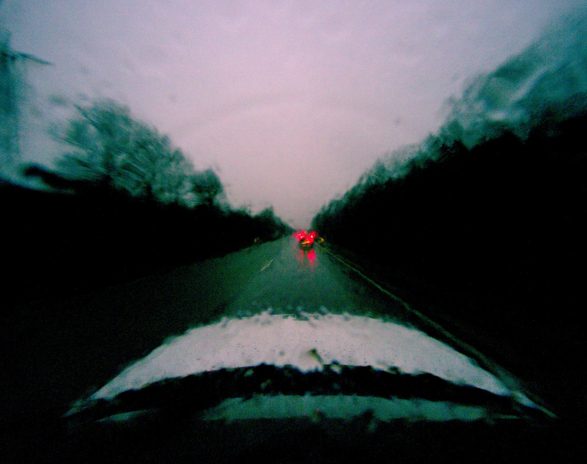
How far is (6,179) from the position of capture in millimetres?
8175

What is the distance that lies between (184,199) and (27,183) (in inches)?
604

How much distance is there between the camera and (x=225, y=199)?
38835 mm

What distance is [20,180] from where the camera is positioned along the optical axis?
31.7ft

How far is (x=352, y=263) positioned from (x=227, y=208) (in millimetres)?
25565

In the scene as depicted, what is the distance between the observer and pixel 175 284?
6.75 meters

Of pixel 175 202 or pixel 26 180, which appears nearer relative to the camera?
pixel 26 180

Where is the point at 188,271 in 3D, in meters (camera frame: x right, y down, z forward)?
(-4.44, 1.66, 8.97)

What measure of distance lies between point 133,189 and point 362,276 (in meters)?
15.1

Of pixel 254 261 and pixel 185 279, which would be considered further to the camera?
pixel 254 261

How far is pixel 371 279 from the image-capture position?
293 inches

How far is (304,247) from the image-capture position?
78.3 ft

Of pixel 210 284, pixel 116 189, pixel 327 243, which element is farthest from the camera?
pixel 327 243

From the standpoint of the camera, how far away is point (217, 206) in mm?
31931

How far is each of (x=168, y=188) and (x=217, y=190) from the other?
10.00 m

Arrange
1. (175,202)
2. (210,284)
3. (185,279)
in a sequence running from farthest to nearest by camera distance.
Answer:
(175,202) → (185,279) → (210,284)

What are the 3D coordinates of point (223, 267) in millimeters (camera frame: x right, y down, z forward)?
(-3379, 1658, 10006)

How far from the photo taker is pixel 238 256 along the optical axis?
14549 mm

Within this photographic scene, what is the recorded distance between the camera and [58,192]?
417 inches

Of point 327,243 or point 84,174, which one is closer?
point 84,174

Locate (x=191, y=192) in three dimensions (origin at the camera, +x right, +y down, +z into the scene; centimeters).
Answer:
(-1174, -418, 2439)

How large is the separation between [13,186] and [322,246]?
27.1m

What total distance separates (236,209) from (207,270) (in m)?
33.0
